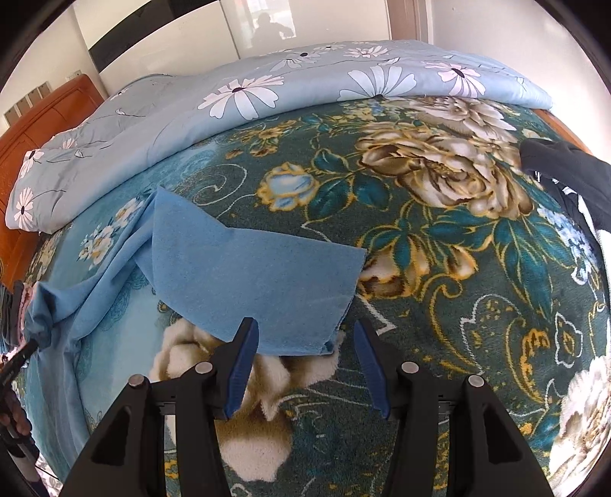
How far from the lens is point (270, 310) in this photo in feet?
0.555

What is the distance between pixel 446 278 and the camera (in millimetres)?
155

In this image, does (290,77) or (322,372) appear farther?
(290,77)

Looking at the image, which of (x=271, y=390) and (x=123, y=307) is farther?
(x=123, y=307)

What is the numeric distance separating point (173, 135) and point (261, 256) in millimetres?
378

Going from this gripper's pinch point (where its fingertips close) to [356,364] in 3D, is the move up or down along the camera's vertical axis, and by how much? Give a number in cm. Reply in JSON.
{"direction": "down", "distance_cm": 3.0}

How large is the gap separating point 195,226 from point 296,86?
316mm

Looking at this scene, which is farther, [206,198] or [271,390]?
[206,198]

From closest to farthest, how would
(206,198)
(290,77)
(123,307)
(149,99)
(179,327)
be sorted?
(179,327) < (123,307) < (206,198) < (290,77) < (149,99)

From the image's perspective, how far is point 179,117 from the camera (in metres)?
0.378

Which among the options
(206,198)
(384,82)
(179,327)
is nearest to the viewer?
(179,327)

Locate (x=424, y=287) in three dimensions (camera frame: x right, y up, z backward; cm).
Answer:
(8.9, -1.8, -15.7)

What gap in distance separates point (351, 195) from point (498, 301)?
0.166m

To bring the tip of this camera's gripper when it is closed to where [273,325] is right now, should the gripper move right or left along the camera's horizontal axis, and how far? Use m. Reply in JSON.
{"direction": "left", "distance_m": 0.023}

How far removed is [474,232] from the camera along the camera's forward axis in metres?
0.169

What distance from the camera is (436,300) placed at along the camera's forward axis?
0.491 ft

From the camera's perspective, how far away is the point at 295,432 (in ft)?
0.406

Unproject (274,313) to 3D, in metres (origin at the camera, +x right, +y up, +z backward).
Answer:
(-0.022, -0.037, -0.167)

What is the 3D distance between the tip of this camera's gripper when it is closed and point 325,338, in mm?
29

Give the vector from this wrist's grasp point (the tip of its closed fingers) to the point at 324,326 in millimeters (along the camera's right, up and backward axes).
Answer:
(13, -7, -27)

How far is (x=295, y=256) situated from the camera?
19.0cm

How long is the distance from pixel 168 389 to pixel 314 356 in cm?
10.3

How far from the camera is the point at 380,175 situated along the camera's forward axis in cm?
22.8

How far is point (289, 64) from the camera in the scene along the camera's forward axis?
0.464m

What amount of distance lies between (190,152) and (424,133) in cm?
40.7

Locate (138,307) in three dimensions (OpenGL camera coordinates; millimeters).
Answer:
(-183, -50, -208)

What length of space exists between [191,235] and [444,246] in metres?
0.229
